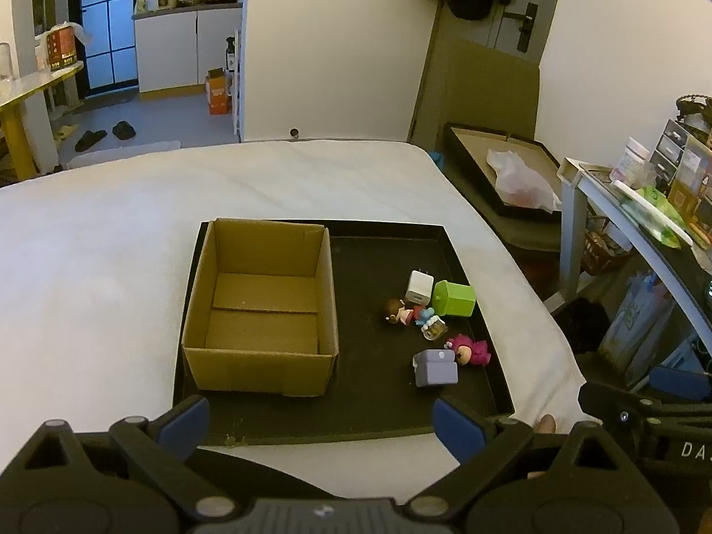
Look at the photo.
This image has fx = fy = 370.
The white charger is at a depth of 51.8 cm.
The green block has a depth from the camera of 47.7 cm.
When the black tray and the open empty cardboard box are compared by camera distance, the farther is the open empty cardboard box.
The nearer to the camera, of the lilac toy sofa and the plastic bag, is the lilac toy sofa.
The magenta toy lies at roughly 44.8 cm from the camera.
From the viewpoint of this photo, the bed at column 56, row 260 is 51.5 cm away.
